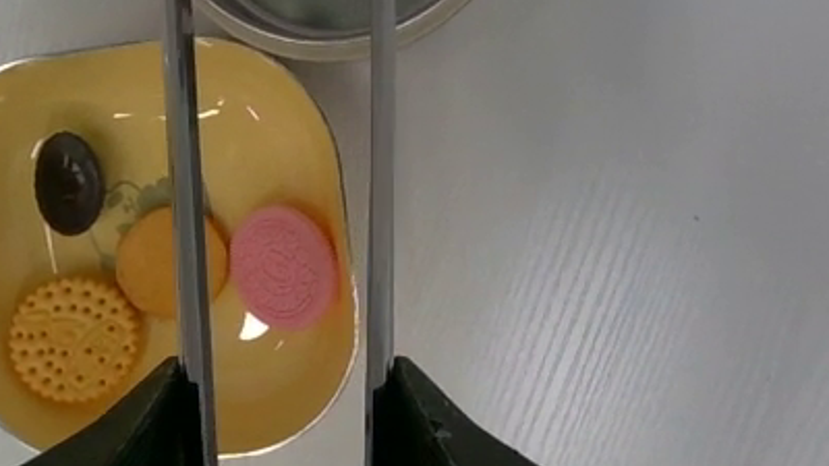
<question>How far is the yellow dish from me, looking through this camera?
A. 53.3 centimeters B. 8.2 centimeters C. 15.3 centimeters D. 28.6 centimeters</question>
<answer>D.</answer>
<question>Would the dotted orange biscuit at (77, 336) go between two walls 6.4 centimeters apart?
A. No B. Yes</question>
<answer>B.</answer>
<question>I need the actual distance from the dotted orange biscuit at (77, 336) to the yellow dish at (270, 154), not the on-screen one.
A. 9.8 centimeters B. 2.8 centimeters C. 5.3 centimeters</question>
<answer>A.</answer>
